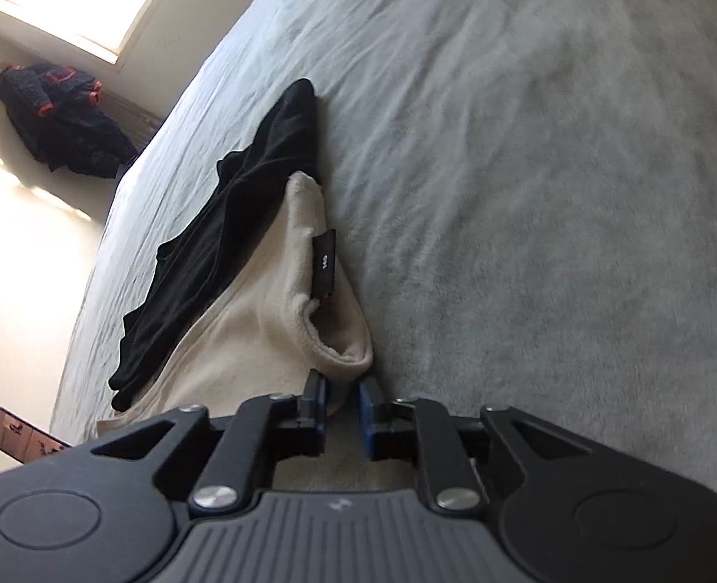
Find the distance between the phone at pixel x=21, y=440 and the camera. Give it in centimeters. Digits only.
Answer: 47.8
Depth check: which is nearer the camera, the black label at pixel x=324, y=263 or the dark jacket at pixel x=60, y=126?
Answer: black label
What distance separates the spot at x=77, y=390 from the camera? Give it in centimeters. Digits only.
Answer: 83.6
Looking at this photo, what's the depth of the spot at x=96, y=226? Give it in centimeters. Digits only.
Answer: 226.6
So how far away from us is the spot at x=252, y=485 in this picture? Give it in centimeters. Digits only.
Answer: 6.1
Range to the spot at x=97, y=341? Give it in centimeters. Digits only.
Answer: 78.4
